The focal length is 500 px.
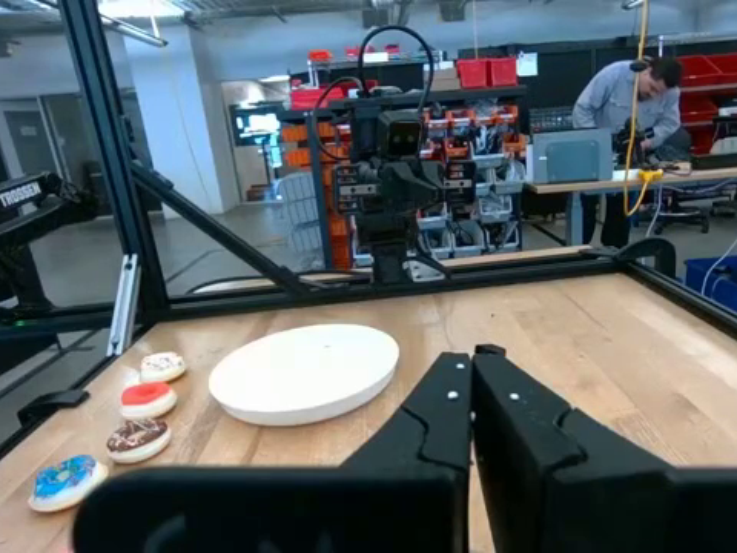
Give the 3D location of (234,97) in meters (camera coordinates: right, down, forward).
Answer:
(-1.254, -1.697, 4.841)

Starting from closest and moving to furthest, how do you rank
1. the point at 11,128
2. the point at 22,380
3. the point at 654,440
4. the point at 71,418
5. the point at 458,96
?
1. the point at 654,440
2. the point at 71,418
3. the point at 458,96
4. the point at 22,380
5. the point at 11,128

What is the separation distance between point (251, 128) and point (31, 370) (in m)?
2.939

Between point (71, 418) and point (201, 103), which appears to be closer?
point (71, 418)

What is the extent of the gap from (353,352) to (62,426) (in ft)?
0.960

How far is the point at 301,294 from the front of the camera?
76.3 centimetres

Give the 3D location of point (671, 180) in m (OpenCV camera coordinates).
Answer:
(1.256, -0.398, 1.920)

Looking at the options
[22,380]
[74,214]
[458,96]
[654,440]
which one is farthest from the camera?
[22,380]

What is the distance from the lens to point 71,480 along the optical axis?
397mm

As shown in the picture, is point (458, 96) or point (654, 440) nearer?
point (654, 440)

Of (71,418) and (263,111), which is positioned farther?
(263,111)

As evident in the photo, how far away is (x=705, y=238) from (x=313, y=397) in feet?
11.550

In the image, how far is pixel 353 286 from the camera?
771 mm

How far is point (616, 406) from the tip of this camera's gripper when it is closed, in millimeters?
364

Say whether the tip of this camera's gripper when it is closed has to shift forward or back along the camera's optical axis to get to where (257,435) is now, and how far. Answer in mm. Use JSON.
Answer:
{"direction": "forward", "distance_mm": 339}

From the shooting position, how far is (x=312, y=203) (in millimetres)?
2649

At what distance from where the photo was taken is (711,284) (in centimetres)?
214.2

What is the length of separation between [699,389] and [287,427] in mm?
368

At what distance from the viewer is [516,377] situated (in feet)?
0.277

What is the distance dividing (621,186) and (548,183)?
295 millimetres

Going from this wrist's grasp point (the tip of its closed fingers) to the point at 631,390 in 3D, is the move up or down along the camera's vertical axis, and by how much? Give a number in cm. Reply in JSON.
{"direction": "down", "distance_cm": 8.4}

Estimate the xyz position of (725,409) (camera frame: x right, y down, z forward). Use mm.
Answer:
(294, 109, 375)

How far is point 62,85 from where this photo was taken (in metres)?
4.338

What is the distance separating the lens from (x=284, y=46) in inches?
184.81

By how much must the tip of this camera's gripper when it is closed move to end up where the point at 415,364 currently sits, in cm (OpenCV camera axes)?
(3.0, 7.6, 42.2)

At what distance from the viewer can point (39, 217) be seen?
0.837 m

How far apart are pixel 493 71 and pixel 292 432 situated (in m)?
2.023
